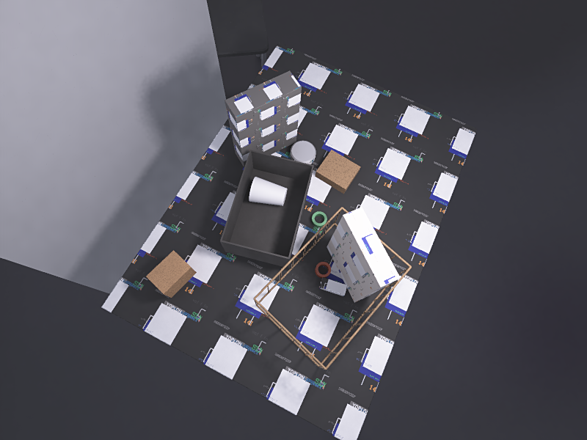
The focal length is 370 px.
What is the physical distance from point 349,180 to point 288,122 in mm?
269

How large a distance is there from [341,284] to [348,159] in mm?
414

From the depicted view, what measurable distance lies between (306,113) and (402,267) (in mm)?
628

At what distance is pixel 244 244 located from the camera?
1.154 m

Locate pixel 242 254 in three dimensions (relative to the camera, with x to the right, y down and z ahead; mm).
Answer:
(-154, 106, 1125)

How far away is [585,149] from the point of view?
89.01 inches

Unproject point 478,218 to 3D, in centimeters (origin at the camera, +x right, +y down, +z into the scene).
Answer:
(103.3, -1.0, 207.9)

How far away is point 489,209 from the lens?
210.0 centimetres

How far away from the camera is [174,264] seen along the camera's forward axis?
41.12 inches

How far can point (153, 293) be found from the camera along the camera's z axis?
43.14 inches

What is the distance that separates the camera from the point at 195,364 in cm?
176.4

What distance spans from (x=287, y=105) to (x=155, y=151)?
778mm

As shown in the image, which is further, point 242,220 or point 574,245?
point 574,245

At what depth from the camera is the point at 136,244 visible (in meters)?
1.806

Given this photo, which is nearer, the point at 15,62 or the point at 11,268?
the point at 15,62

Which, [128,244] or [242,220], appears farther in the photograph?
[128,244]

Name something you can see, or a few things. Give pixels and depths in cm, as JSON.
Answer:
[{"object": "box", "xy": [360, 256], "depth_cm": 88.4}, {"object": "cup", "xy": [267, 192], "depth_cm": 113.6}]

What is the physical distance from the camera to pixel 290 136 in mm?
1223
